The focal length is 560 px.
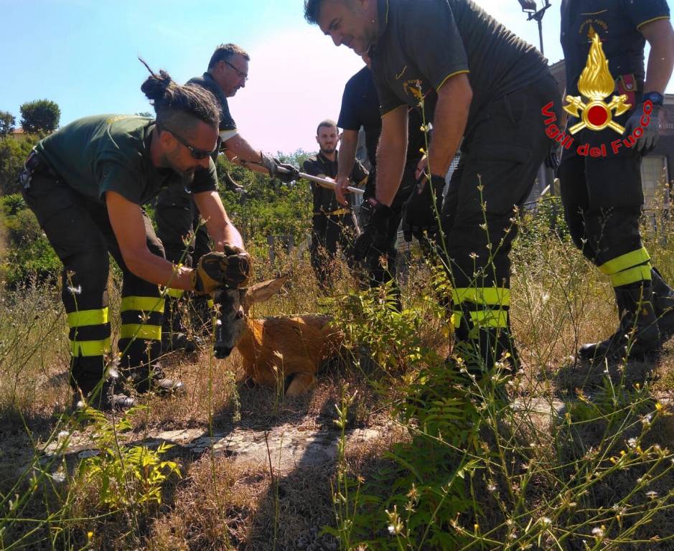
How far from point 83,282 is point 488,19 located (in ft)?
8.13

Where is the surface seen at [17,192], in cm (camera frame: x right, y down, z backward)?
(-1348, -350, -2367)

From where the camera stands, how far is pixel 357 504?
69.2 inches

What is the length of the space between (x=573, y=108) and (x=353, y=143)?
1964 mm

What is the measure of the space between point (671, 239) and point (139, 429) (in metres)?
3.64

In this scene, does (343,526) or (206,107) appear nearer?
(343,526)

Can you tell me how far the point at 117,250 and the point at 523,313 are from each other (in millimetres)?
2787

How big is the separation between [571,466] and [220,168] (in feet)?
59.1

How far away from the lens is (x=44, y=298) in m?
5.47

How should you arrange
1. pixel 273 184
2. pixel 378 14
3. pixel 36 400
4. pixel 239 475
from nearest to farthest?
pixel 239 475
pixel 378 14
pixel 36 400
pixel 273 184

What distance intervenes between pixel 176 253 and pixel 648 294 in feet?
11.9

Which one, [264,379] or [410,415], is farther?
[264,379]

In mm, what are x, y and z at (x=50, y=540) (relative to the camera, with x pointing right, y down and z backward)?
(-941, 872, -1844)

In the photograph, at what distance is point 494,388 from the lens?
165 cm

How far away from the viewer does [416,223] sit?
3441 mm

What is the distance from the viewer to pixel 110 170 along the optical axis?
2752 mm

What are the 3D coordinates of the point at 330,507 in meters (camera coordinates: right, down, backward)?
(-0.02, 0.85, -2.04)

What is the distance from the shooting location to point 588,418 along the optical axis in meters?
2.09

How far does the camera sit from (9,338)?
3.61 metres

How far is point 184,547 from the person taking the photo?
1792 millimetres

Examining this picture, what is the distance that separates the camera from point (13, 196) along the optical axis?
2162 cm

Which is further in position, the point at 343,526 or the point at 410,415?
the point at 410,415

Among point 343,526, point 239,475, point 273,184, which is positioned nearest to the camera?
point 343,526
